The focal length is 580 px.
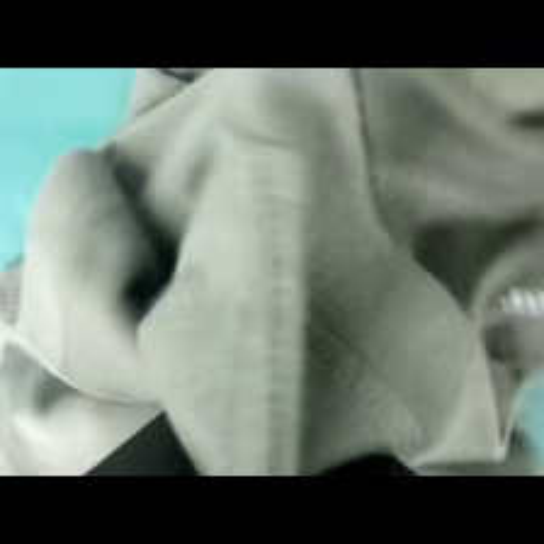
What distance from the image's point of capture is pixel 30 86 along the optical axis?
7.89 inches

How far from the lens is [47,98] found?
0.201 meters

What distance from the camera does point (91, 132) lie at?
0.667ft

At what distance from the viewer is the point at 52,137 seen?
0.682 ft

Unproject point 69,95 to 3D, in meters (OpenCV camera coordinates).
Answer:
(-0.063, -0.063, 0.199)

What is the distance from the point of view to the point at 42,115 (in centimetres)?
20.5

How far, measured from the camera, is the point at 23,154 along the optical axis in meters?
0.214

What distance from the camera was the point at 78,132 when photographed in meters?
0.204

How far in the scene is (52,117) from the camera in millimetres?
204

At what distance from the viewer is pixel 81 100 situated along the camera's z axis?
198 millimetres
